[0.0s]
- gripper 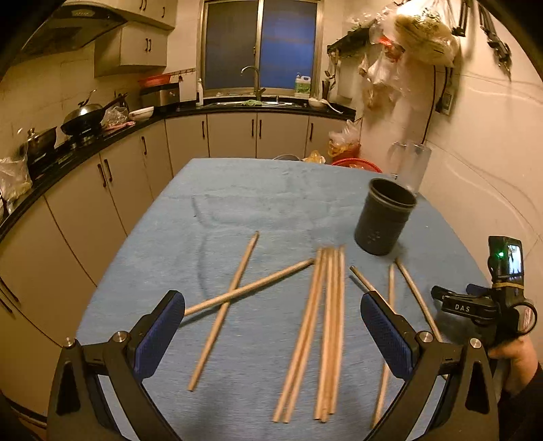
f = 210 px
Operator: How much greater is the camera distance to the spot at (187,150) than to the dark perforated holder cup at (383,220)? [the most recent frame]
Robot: roughly 118.5 centimetres
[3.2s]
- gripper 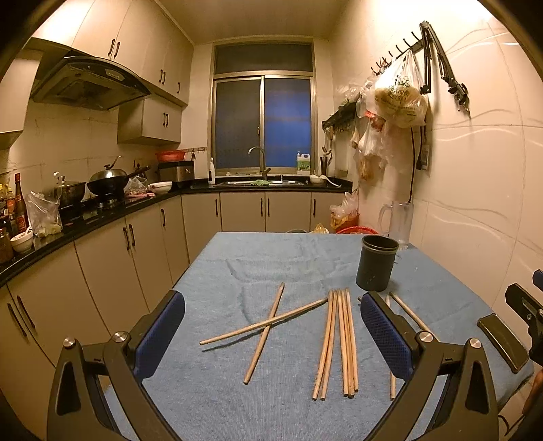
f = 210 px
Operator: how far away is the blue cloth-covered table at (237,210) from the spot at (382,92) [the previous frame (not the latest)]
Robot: roughly 103.1 centimetres
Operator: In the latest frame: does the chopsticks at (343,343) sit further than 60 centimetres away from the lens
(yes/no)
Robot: no
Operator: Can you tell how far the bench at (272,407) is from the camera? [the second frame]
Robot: roughly 16.7 centimetres
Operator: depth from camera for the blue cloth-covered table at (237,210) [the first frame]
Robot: roughly 37.0 centimetres
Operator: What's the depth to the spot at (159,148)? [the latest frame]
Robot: roughly 191.7 centimetres
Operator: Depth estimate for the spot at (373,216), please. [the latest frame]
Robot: roughly 120.3 centimetres
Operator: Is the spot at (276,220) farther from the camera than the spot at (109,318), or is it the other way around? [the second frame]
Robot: the spot at (276,220)
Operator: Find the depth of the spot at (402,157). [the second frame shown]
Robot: roughly 73.3 centimetres
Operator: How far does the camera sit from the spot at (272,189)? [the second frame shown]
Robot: roughly 160.2 centimetres
